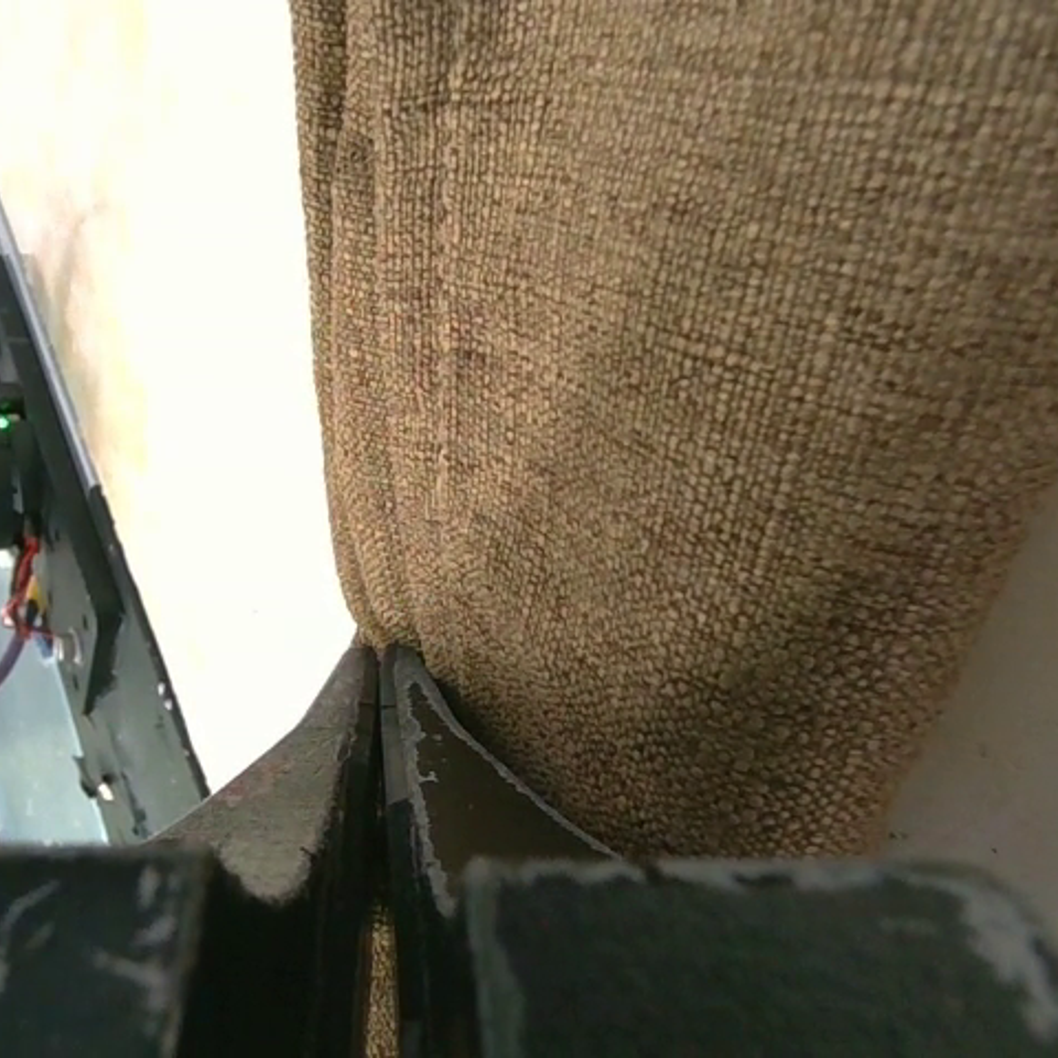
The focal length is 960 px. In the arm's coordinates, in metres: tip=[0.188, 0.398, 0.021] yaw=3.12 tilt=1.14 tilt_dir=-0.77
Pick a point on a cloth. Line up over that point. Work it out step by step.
Cloth: pixel (741, 243)
Spot straight below the gripper: (431, 657)
Error right in the picture ≈ 0.068 m
Error up in the picture ≈ 0.058 m
Picture right, in the arm's axes = (cos(yaw), sin(yaw)) = (cos(3.12), sin(3.12)) = (-1.000, 0.022)
Picture up, in the arm's axes = (-sin(yaw), cos(yaw)) = (-0.022, -1.000)
Move = error right × picture right + error up × picture up = 0.068 × (-1.000, 0.022) + 0.058 × (-0.022, -1.000) = (-0.069, -0.057) m
Goal = tip + move = (0.188, 0.398) + (-0.069, -0.057) = (0.119, 0.341) m
Length of the move = √((-0.069)² + (-0.057)²) = 0.089 m
Already lined up (within 0.02 m)? 0.089 ≥ 0.02, so no
